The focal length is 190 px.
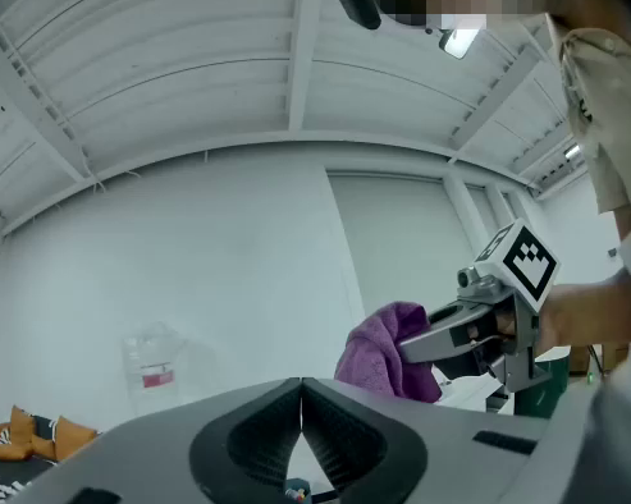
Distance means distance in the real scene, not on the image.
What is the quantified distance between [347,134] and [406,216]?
0.950 m

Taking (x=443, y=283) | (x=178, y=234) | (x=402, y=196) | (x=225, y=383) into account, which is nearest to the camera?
(x=225, y=383)

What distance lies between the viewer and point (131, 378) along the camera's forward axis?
0.551 m

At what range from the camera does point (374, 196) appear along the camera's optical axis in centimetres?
187.4

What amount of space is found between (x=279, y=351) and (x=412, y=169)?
225.1cm

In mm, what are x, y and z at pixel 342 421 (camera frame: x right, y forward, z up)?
(13, 62, -69)

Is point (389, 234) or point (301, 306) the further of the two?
point (389, 234)

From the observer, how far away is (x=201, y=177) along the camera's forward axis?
145.7 centimetres

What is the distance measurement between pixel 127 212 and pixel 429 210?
2.910 meters

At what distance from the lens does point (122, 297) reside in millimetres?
967

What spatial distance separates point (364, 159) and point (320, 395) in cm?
207.0

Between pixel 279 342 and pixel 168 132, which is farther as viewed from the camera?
pixel 168 132

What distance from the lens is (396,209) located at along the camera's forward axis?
6.123 feet

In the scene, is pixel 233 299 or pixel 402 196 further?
pixel 402 196

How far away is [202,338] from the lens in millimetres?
990

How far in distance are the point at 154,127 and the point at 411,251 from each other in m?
2.502

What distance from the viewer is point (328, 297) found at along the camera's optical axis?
123.4 centimetres

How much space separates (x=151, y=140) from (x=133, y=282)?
49.25 inches

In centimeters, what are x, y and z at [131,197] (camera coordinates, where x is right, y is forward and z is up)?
(-160.2, 128.3, 54.7)

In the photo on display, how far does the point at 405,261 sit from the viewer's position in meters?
1.641

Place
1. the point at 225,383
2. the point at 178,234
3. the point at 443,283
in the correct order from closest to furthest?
the point at 225,383, the point at 178,234, the point at 443,283

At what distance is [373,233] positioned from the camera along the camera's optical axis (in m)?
1.688

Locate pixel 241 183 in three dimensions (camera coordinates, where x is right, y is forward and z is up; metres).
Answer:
(-0.589, 1.483, 0.569)
